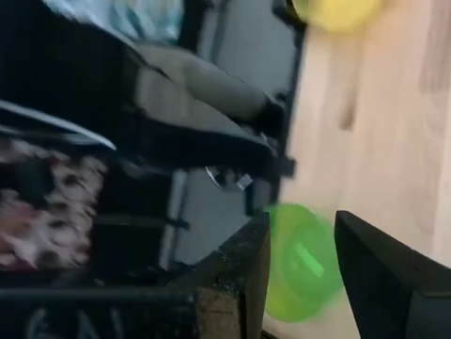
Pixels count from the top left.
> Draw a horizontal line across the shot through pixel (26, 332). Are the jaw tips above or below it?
above
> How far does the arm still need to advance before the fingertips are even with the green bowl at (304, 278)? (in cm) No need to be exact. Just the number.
17
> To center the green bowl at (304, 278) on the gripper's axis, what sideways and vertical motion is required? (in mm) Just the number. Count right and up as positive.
+25, -166
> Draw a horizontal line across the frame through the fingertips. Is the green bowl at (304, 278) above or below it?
below
